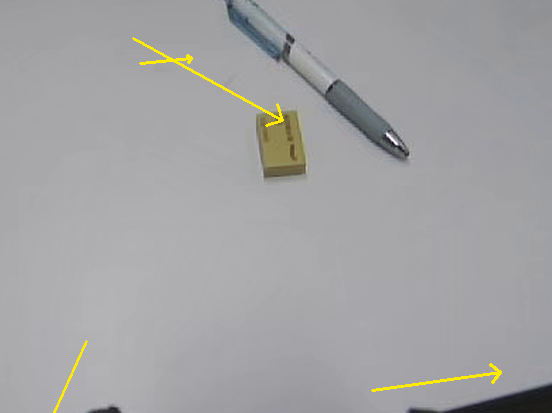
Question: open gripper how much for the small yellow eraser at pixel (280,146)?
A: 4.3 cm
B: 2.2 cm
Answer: B

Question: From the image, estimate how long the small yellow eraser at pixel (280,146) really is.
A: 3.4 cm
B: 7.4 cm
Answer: A

